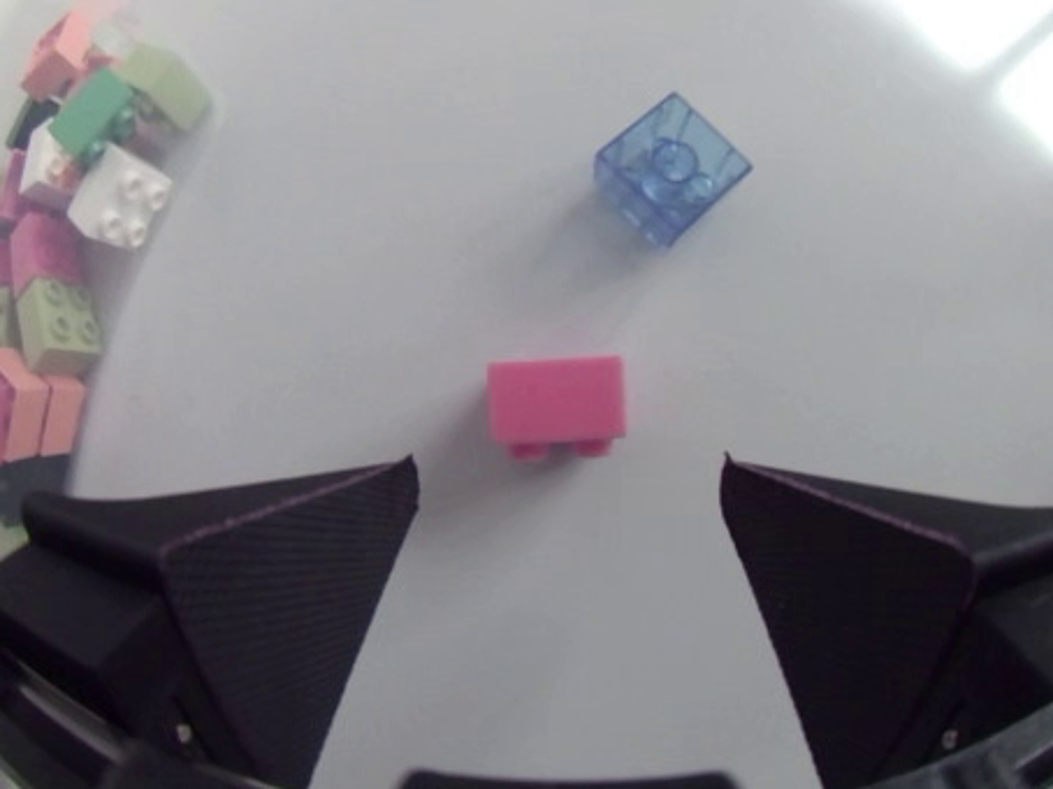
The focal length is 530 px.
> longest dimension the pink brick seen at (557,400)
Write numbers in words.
thirty-one millimetres
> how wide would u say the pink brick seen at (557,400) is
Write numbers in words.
twenty millimetres
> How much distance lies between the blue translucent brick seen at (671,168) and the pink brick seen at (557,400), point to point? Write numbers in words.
sixty-nine millimetres
